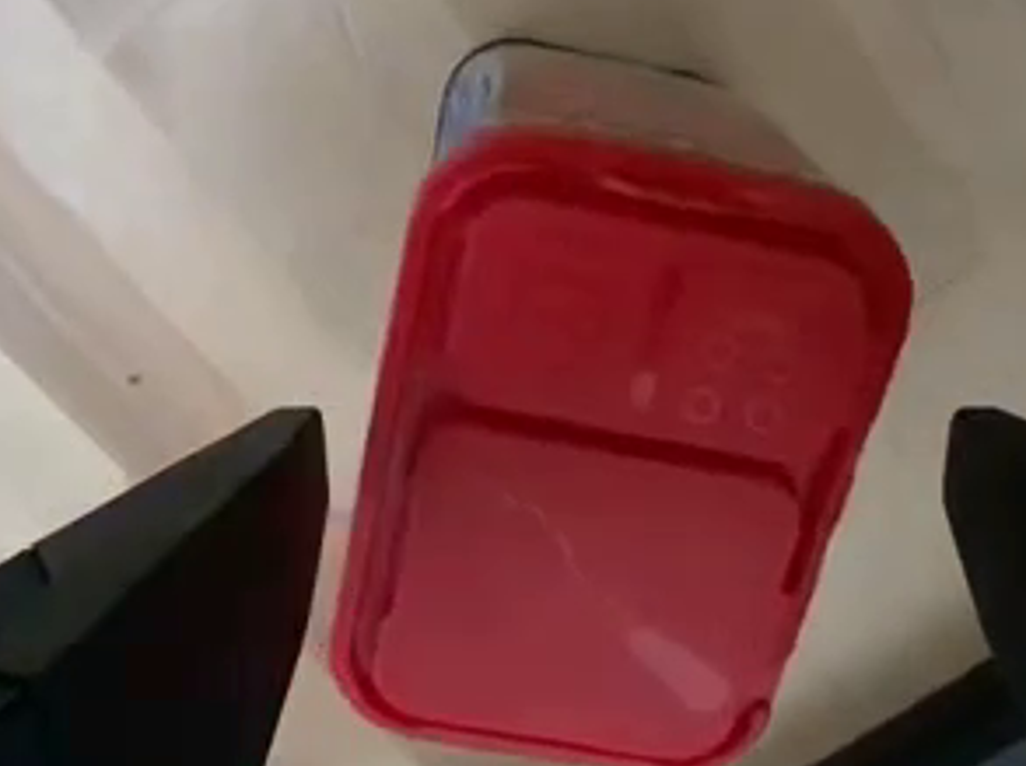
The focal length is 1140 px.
<question>width of the red lid at 653,299?</question>
<answer>~0.046 metres</answer>
<question>I want to know how far the red lid at 653,299 is from the camera.</question>
<answer>~0.102 metres</answer>
